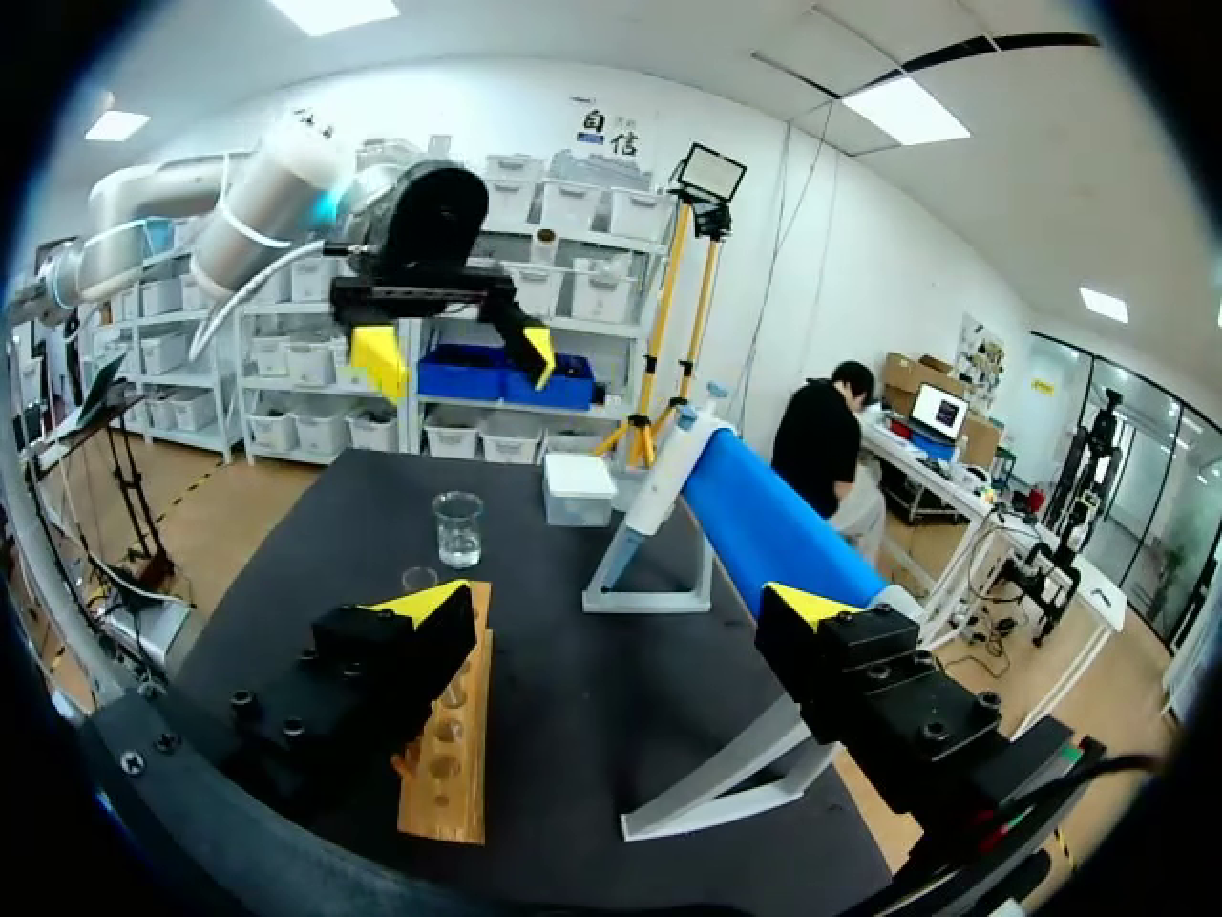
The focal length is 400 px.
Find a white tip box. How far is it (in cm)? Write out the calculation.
Pixel: (579, 488)
Opposite edges: (543, 489), (615, 489)
Apparent size = 615 - 543 = 72 px
Physical size ≈ 11.3 cm
Distance from the camera = focal length * physical size / apparent size = 400 * 11.3 / 72 = 62.8 cm
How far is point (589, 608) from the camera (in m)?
0.459
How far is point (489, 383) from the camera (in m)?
1.765
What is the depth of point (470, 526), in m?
0.469
